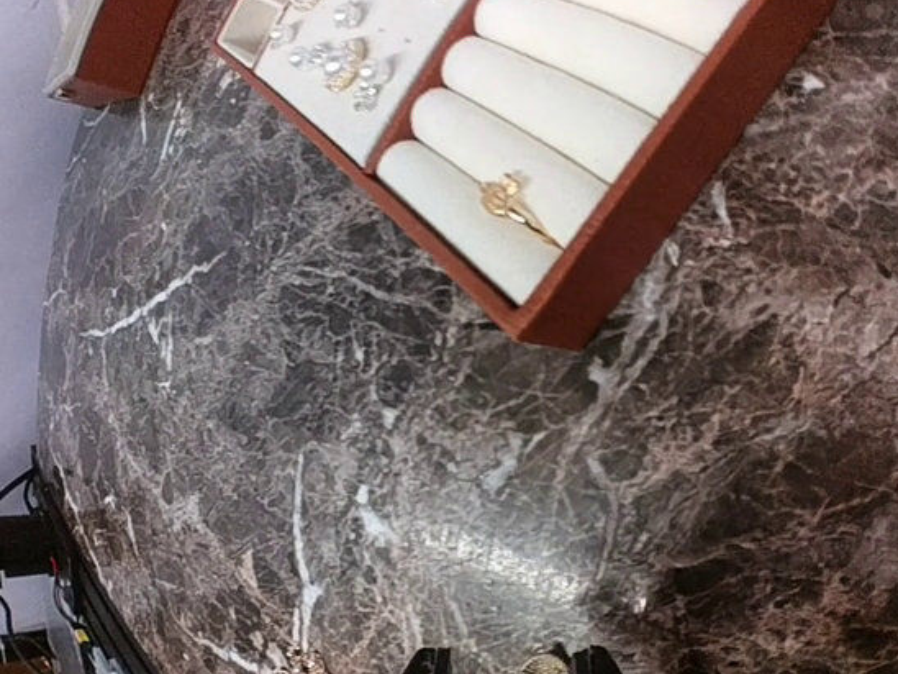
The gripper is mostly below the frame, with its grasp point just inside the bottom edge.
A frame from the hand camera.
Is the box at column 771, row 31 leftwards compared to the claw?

no

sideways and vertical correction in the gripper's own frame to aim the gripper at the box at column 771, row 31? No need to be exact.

right: 0.04 m and up: 0.11 m

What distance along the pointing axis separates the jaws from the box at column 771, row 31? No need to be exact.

0.03 m

